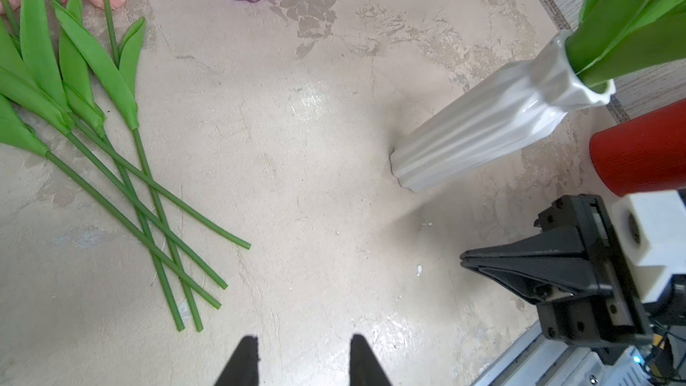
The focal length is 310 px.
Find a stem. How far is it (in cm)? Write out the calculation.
Pixel: (56, 161)
Edges: (48, 152), (219, 307)
Size in the image = sqrt((219 - 48)**2 + (307 - 152)**2) = 231 px
Actual size ~ 17.6 cm
Depth = focal length * actual size / size in the image = 310 * 17.6 / 231 = 23.6 cm
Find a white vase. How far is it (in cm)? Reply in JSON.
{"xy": [509, 112], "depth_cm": 22.5}
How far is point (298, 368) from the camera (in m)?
0.259
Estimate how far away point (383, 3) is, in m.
0.443
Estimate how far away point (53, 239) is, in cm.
23.3
